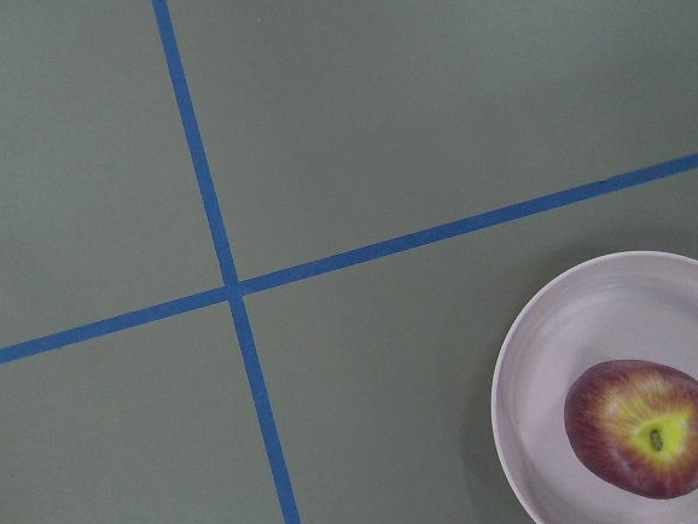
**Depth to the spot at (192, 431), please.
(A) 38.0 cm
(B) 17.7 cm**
A

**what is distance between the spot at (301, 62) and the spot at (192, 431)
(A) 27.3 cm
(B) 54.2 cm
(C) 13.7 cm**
A

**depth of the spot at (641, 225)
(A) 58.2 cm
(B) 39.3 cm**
B

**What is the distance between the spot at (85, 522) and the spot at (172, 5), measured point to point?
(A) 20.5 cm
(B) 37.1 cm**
B

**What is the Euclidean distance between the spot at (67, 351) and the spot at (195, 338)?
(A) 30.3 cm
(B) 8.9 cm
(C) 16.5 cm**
B

